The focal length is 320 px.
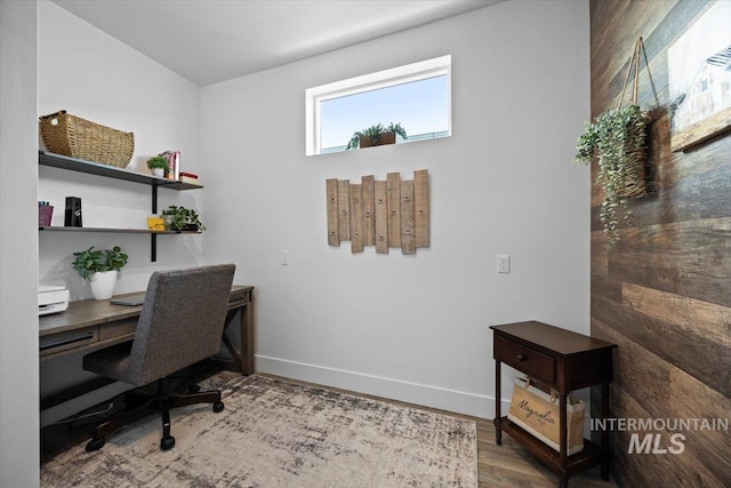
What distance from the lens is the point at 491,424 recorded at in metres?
2.02

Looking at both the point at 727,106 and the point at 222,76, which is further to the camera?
the point at 222,76

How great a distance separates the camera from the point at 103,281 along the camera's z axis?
2195 millimetres

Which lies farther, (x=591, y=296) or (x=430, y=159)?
(x=430, y=159)

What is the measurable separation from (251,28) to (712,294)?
9.17 ft

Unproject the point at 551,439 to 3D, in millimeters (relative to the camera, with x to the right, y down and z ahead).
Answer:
(882, 928, 1542)

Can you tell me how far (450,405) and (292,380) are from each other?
1289 mm

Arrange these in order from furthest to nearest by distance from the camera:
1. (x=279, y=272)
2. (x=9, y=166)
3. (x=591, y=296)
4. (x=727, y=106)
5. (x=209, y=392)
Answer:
1. (x=279, y=272)
2. (x=209, y=392)
3. (x=591, y=296)
4. (x=9, y=166)
5. (x=727, y=106)

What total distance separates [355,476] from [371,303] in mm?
1102

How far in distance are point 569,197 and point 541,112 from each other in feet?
1.76

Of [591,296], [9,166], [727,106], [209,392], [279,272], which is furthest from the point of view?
[279,272]

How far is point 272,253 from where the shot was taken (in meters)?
2.80

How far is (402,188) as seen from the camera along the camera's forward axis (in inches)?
90.7

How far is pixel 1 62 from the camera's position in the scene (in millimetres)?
990

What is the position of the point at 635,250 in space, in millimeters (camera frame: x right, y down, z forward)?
(1117, 28, 1341)

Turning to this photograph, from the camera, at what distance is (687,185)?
104cm

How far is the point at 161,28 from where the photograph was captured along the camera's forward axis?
229 cm

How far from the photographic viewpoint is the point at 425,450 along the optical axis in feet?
5.80

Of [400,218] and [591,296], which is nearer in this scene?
[591,296]

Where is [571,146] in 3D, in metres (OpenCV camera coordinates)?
(1.20, -0.56, 1.88)

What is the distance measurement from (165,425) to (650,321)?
240 cm

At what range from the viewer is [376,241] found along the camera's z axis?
239cm

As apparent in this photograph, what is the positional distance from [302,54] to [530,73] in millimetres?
1710
